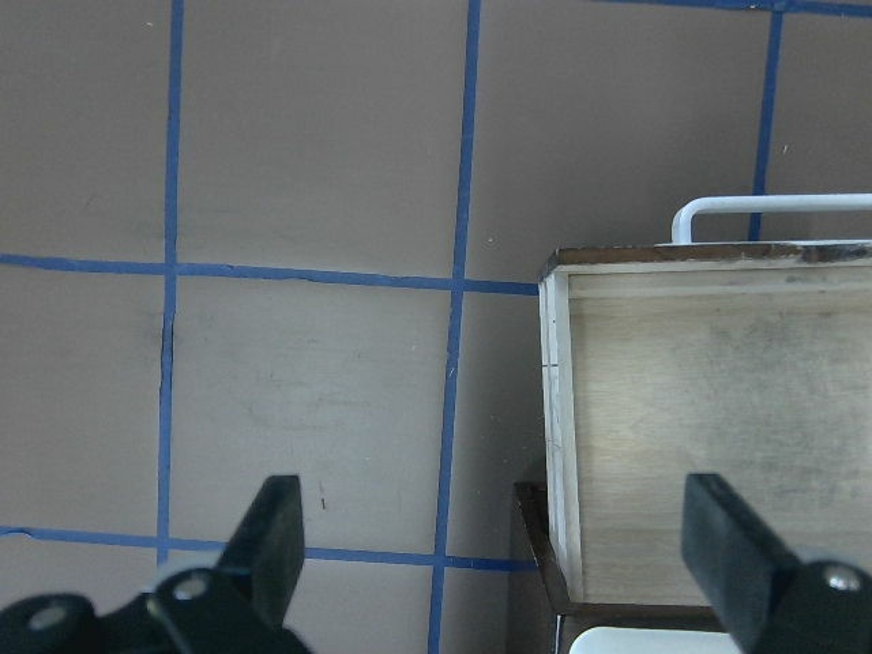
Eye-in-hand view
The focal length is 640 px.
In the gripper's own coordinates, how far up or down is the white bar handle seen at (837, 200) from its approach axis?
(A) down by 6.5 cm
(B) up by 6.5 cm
(B)
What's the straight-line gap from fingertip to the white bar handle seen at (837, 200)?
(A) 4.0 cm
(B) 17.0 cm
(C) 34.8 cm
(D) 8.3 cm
(C)
